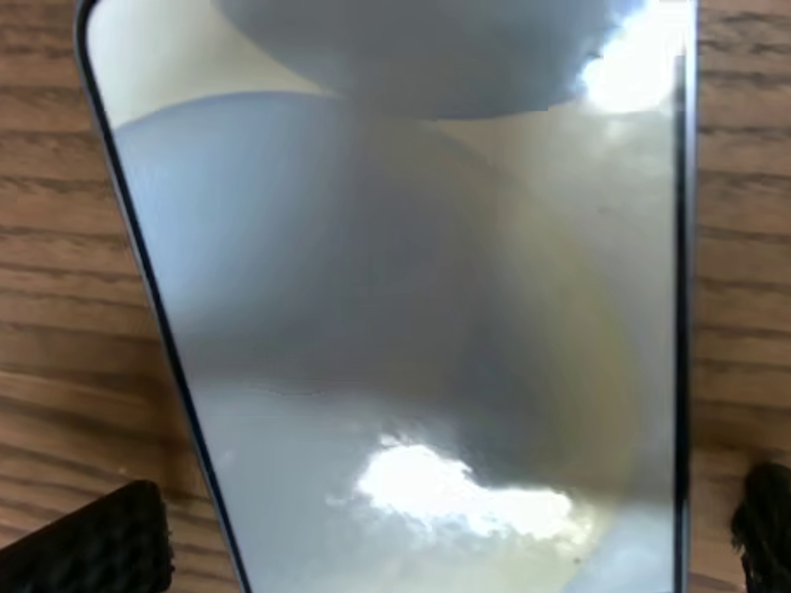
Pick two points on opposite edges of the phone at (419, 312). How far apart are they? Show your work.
Physical size ≈ 8.1 cm
Edges: (156, 312), (686, 312)
Size in pixels = 686 - 156 = 530 px
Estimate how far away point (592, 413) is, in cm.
8.7
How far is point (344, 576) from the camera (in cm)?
10.1
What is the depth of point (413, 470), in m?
0.092
